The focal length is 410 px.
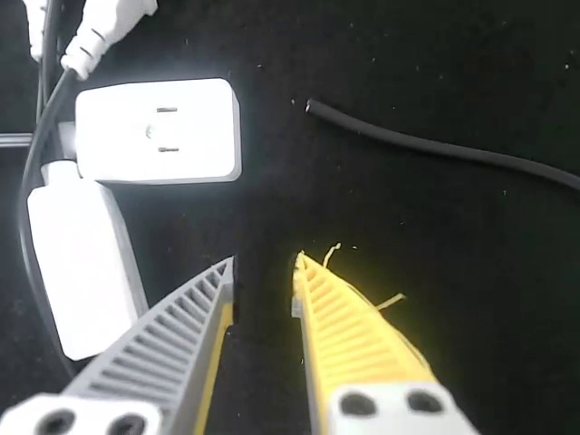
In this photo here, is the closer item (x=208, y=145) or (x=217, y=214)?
(x=208, y=145)

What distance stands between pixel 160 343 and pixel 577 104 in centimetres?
16.9

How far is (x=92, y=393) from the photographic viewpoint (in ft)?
0.252

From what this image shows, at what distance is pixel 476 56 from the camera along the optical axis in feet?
0.508

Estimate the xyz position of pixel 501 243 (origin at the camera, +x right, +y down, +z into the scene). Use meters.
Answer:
(0.082, 0.012, 0.152)

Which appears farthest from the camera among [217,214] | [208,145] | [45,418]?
[217,214]

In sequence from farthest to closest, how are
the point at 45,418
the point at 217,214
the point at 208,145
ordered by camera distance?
the point at 217,214, the point at 208,145, the point at 45,418

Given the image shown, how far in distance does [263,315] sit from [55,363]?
0.072 metres

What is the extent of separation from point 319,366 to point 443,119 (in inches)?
4.21

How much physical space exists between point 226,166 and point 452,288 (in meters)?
0.093

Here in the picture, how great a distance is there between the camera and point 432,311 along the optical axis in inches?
5.89

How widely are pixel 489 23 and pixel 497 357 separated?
124mm

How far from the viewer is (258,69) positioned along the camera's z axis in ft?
0.493

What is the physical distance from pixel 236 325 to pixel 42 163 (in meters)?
0.081

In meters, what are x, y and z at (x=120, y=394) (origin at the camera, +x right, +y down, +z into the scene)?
(-0.030, 0.034, 0.077)

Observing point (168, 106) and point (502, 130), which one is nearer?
point (168, 106)

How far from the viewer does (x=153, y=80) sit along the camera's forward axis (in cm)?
14.7

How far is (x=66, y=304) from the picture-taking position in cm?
11.6

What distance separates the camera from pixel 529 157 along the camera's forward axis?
15.4cm

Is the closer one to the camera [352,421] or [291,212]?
[352,421]

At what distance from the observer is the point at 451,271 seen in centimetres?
15.1

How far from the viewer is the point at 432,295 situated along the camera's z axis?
150 mm

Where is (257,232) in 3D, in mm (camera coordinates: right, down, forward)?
(-8, 7, 148)
